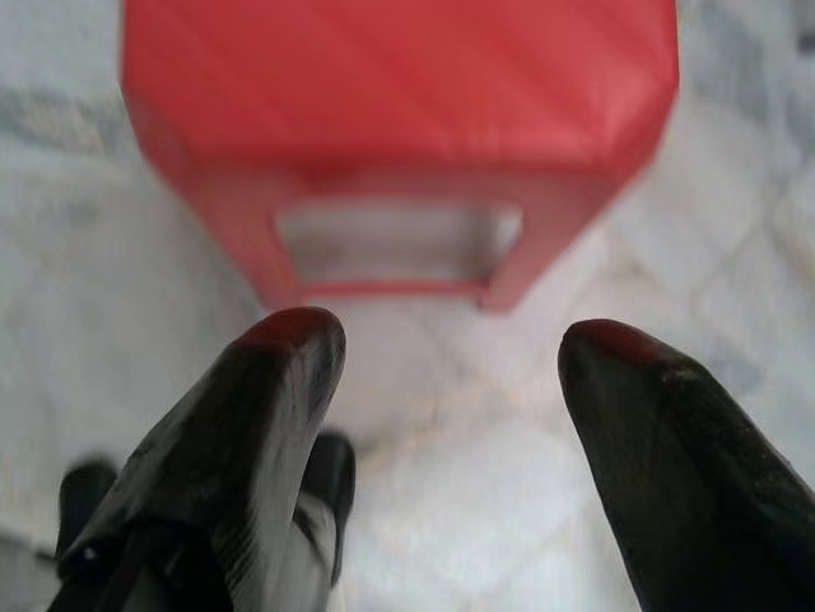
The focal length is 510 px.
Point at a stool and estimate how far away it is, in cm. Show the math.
Position in the image: (270, 107)
Edge pixels: (145, 154), (651, 154)
Apparent size = 651 - 145 = 506 px
True size ≈ 25.0 cm
Distance = focal length * true size / apparent size = 510 * 25.0 / 506 = 25.2 cm
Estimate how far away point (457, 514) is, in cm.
63.3
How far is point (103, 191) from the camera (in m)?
0.654
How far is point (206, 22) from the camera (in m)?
0.235
